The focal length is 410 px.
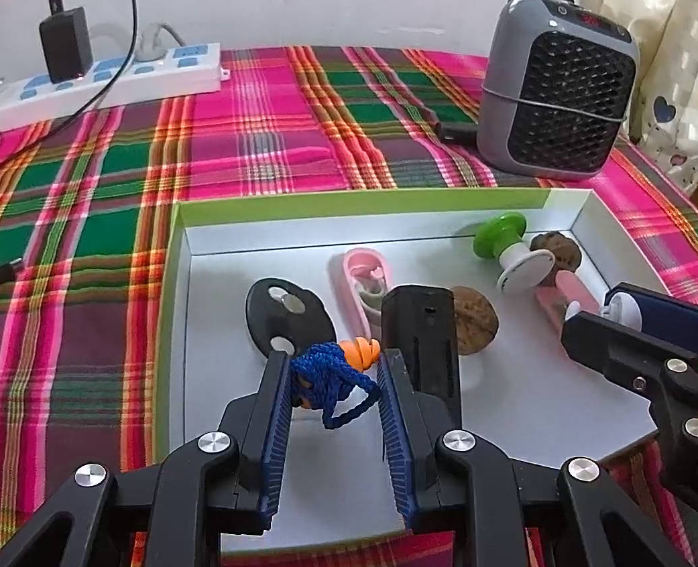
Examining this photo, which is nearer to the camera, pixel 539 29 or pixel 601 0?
pixel 539 29

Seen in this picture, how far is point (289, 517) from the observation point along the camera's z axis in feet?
0.421

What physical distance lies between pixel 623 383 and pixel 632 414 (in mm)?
86

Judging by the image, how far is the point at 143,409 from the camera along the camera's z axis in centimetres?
14.6

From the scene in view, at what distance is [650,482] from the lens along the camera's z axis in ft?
0.460

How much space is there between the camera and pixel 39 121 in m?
0.280

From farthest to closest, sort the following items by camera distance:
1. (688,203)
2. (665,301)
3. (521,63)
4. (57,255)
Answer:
(688,203), (521,63), (57,255), (665,301)

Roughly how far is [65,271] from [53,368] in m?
0.059

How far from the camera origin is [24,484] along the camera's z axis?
114 millimetres

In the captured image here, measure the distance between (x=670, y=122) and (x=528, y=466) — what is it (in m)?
0.768

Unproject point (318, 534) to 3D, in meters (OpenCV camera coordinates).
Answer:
(-0.010, 0.088, 0.125)

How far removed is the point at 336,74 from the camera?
0.373 metres

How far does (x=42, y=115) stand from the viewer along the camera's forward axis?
0.911 ft

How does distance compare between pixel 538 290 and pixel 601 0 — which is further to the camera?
pixel 601 0

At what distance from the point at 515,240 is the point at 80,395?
214 mm

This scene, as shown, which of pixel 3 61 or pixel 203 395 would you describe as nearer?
pixel 203 395

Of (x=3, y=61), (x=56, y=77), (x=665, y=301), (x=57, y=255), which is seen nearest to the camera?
(x=665, y=301)

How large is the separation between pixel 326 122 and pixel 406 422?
0.266m

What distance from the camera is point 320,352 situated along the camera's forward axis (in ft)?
0.389

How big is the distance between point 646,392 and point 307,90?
343 mm

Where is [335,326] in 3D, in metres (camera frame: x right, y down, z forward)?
(-0.006, 0.019, 0.181)

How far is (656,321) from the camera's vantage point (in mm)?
127

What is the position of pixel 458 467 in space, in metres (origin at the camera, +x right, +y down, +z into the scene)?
(0.022, 0.037, 0.074)
